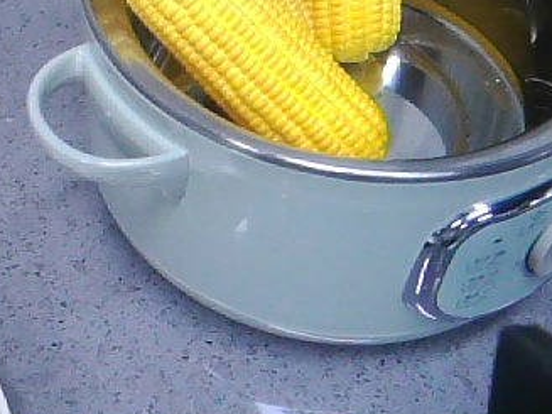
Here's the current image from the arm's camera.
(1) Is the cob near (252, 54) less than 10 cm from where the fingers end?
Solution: No
